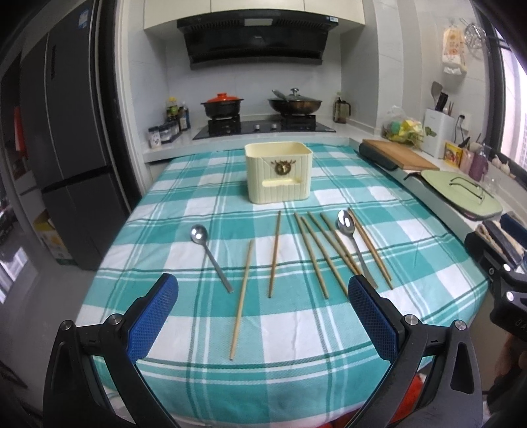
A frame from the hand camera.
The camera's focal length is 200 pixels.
Tell me if the cream ribbed plastic utensil box is wider than 19 cm. Yes or no? No.
Give me the range from the camera to the small steel spoon at [198, 232]. (Unit: cm) No need to be exact. Digits only. 39
